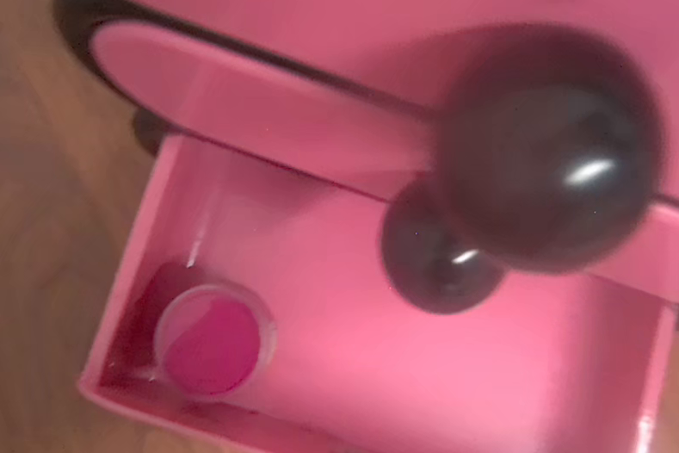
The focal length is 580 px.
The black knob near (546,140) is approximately 1.1 inches in width.
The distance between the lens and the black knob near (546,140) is 2.7 inches.
